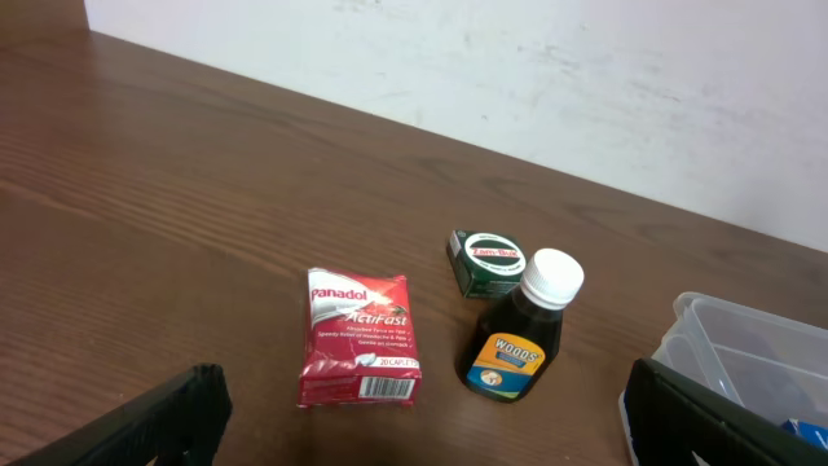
The gripper tips — how far from the brown bottle? (Unit: cm)
16.7 cm
The red Panadol box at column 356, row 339, the green tin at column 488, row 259: which is nearer to the fingertips?
The red Panadol box
